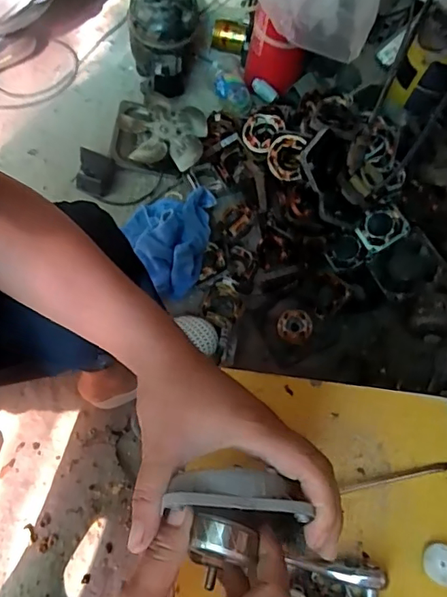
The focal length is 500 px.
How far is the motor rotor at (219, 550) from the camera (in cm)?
28.5
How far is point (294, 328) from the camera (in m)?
0.92
